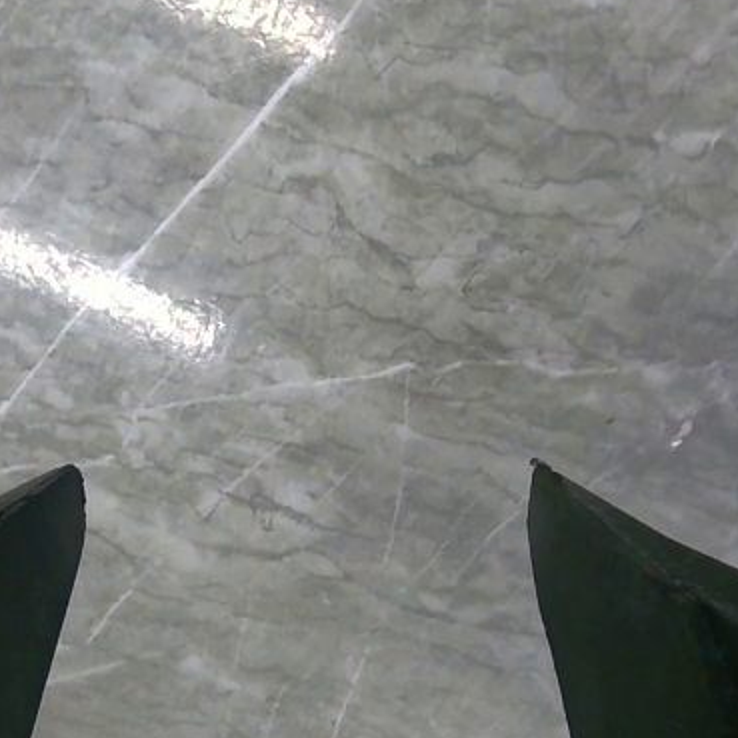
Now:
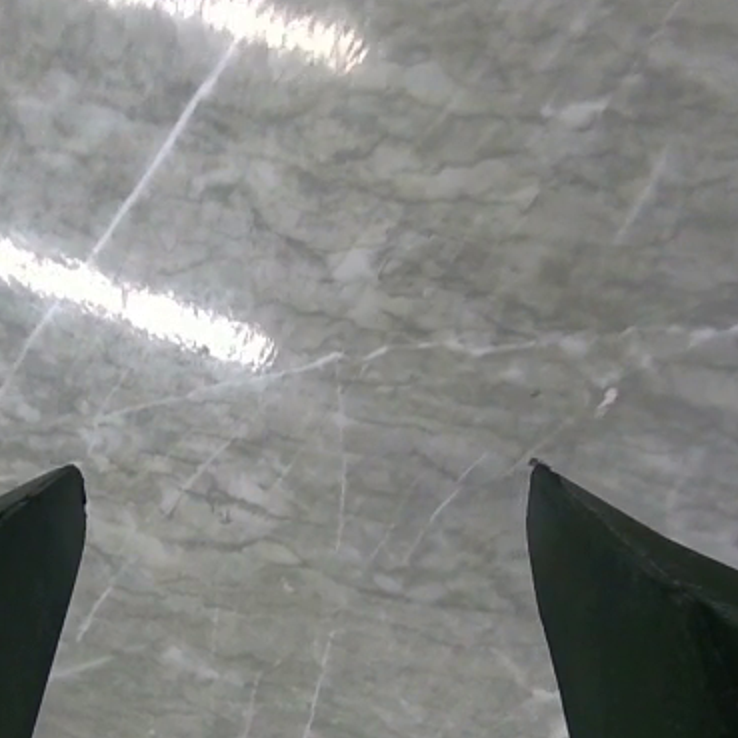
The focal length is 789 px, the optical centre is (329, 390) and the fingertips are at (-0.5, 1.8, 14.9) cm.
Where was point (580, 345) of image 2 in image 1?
[662, 375]
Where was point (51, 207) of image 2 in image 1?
[111, 181]
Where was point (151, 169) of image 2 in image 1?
[229, 151]
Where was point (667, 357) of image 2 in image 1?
out of view
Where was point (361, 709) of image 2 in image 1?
[388, 728]
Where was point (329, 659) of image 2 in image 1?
[360, 675]
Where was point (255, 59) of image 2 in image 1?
[358, 48]
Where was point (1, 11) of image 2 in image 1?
out of view
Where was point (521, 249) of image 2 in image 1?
[614, 273]
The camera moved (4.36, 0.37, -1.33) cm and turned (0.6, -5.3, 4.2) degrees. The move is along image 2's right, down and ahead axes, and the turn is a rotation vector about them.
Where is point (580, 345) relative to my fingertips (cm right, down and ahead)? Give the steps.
Match in image 1: (662, 375)
Lens distortion: small
With the camera's turn undone = (662, 375) rotated by (-0.6, 5.3, -4.2) degrees = (750, 355)
Disparity in x = 750 - 580 = 170 px
Pixels from centre = 750 - 329 = 421 px
Depth = (focal length * move right - pixels from centre * move ahead) / disparity = (789 * 4.36 - 421 * (-1.33)) / 170 = (3440.04 - (-559.93)) / 170 = 3999.97 / 170 = 23.5 cm
Right of the camera = (x - centre x) * depth / focal length = (580 - 329) * 23.5 / 789 = 7.5 cm
Down from the camera = (y - centre y) * depth / focal length = (345 - 390) * 23.5 / 789 = -1.3 cm
Offset = (right, down, depth) - fingertips = (7.5, -1.3, 23.5) - (-0.5, 1.8, 14.9) = (8.0, -3.1, 8.6) cm
If I closed now, would that point be between the fingertips? no
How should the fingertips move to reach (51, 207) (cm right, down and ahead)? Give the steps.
Match in image 1: (111, 181)
Lens distortion: small
With the camera's turn undone = (111, 181) rotated by (-0.6, 5.3, -4.2) degrees = (174, 208)
Disparity in x = 174 - 51 = 123 px
Pixels from centre = 174 - 329 = -155 px
Depth = (focal length * move right - pixels from centre * move ahead) / disparity = (789 * 4.36 - (-155) * (-1.33)) / 123 = (3440.04 - 206.15) / 123 = 3233.89 / 123 = 26.3 cm
Right of the camera = (x - centre x) * depth / focal length = (51 - 329) * 26.3 / 789 = -9.3 cm
Down from the camera = (y - centre y) * depth / focal length = (207 - 390) * 26.3 / 789 = -6.1 cm
Offset = (right, down, depth) - fingertips = (-9.3, -6.1, 26.3) - (-0.5, 1.8, 14.9) = (-8.8, -7.9, 11.4) cm
If I closed now, would that point be between the fingertips? no
